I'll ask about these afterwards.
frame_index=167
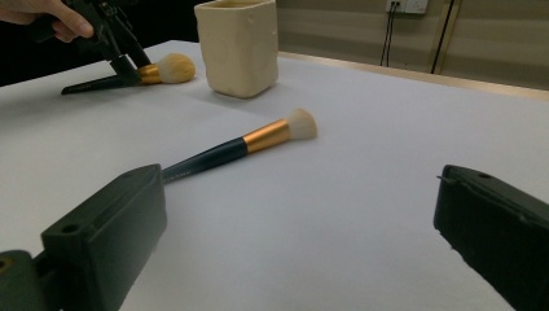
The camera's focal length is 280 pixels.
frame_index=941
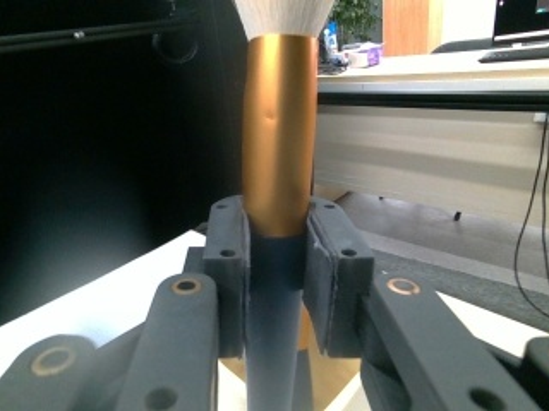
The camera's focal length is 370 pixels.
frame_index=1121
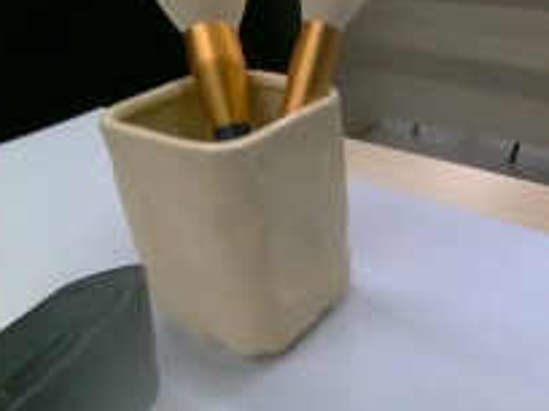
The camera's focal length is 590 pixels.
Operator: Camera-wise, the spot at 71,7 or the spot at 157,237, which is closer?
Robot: spot at 157,237
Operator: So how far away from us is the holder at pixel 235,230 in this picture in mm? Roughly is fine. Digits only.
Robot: 230
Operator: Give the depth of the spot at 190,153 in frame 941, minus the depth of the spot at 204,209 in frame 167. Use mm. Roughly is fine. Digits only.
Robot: 1216
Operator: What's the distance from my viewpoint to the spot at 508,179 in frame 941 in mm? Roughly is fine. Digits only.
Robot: 1242
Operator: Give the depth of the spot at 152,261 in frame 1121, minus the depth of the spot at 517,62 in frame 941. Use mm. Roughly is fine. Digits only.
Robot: -915
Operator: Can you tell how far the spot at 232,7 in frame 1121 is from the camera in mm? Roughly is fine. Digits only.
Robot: 276
